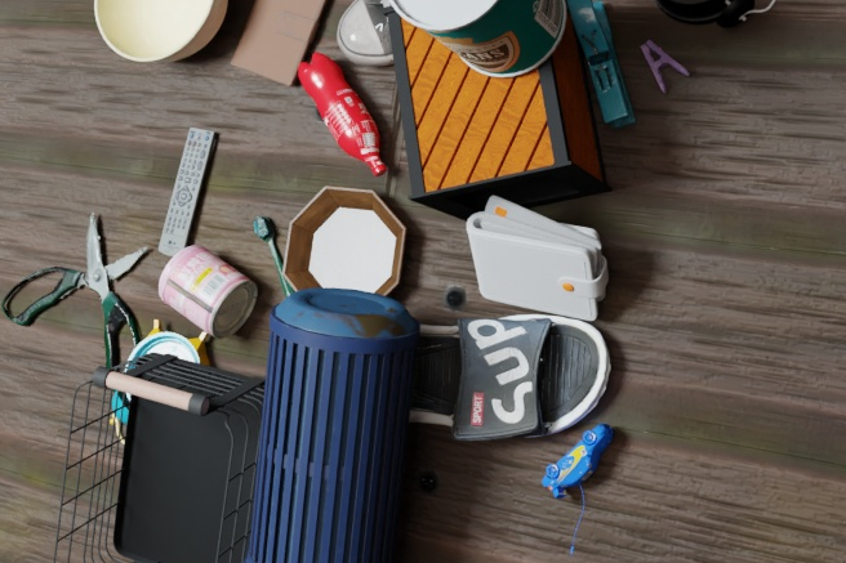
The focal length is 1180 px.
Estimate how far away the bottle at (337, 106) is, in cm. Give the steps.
Opposite edges: (311, 56), (382, 175)
Real size across the line of sight: about 13.6 cm
Apparent size = sqrt((382 - 311)^2 + (175 - 56)^2) = 139 px
Depth = focal length * real size / apparent size = 1180 * 13.6 / 139 = 115.5 cm
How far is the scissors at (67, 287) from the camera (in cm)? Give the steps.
Opposite edges: (29, 274), (139, 341)
Real size across the line of sight: about 13.8 cm
Apparent size = sqrt((139 - 29)^2 + (341 - 274)^2) = 129 px
Depth = focal length * real size / apparent size = 1180 * 13.8 / 129 = 126.2 cm
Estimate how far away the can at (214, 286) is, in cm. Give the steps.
Opposite edges: (166, 263), (247, 319)
Real size across the line of sight: about 9.8 cm
Apparent size = sqrt((247 - 166)^2 + (319 - 263)^2) = 98 px
Depth = focal length * real size / apparent size = 1180 * 9.8 / 98 = 118.0 cm
